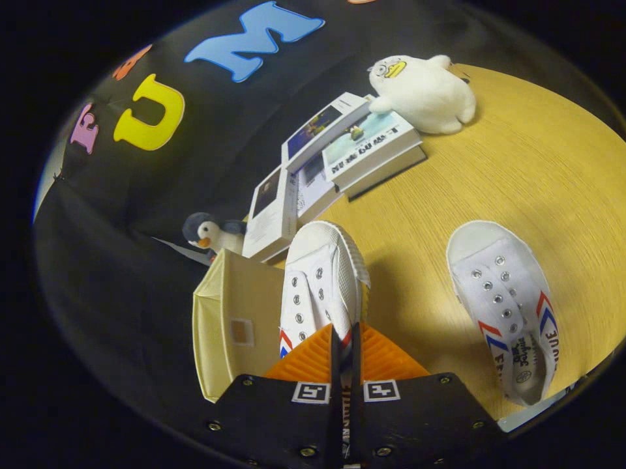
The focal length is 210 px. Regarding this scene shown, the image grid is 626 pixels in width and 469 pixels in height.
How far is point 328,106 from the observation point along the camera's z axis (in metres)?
0.453

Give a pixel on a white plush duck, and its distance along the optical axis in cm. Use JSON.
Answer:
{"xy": [424, 91], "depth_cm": 21.5}

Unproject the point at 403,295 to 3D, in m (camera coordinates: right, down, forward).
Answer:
(0.112, 0.088, 0.242)

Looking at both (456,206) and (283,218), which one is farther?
(283,218)

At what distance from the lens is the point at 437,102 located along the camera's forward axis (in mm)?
218

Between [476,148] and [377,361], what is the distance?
33.4 cm

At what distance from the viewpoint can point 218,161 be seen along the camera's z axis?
72.3cm

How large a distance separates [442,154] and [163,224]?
3.934 ft

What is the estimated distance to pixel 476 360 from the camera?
0.445 feet

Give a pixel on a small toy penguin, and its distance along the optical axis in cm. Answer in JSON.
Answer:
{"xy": [209, 233], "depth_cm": 51.7}

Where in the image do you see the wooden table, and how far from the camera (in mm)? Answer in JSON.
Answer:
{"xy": [509, 195], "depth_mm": 172}

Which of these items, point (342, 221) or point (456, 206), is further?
point (342, 221)

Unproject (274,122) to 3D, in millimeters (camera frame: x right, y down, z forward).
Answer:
(-143, -431, 622)

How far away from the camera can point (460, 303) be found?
0.594 ft

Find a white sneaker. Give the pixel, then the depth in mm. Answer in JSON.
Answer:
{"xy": [321, 280], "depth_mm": 147}

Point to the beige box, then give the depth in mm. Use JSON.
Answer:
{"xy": [235, 326], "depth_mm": 214}

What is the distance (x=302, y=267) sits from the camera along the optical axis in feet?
0.562

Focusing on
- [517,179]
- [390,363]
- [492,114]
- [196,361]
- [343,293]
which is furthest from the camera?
[196,361]

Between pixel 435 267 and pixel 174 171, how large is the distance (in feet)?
3.103

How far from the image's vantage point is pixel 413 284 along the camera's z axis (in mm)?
237

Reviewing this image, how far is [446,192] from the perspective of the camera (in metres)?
0.246

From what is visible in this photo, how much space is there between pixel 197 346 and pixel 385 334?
33.8cm
